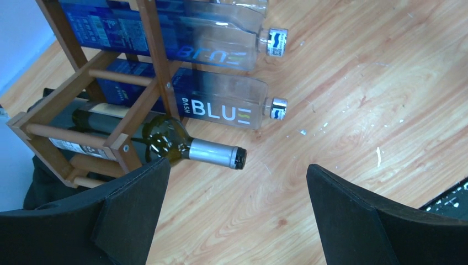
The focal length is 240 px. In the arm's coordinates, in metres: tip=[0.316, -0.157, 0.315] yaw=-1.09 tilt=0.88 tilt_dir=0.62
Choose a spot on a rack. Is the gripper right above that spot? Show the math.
Rack: pixel (28, 123)
Going straight down, the gripper lands at: (266, 144)
Offset right in the picture ≈ -0.237 m
Offset up in the picture ≈ 0.026 m
Picture right, in the arm's axes = (cos(yaw), sin(yaw)) = (cos(-1.09), sin(-1.09)) = (0.462, -0.887)
Picture up, in the arm's axes = (-sin(yaw), cos(yaw)) = (0.887, 0.462)
Move = offset right · picture right + offset up · picture up = -0.237 · (0.462, -0.887) + 0.026 · (0.887, 0.462) = (-0.086, 0.222) m
Goal = tip + move = (0.316, -0.157) + (-0.086, 0.222) = (0.230, 0.065) m
Length of the move = √((-0.086)² + 0.222²) = 0.238 m
Lined up (within 0.02 m)? 0.238 ≥ 0.02, so no
